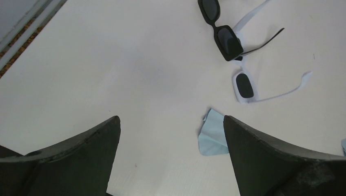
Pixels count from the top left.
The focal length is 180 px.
Which one is more distant from the lens: point [333, 10] or point [203, 174]? Point [333, 10].
Can you tell how far the black-framed sunglasses at [222, 30] is from the camera? 0.323m.
closer to camera: point [81, 48] or the white-framed sunglasses at [245, 86]? Point [81, 48].
What distance is the light-blue cloth at [212, 135] from the camera at? 0.303m.
Is it point [108, 71] or point [255, 36] that's farther from the camera? Point [255, 36].
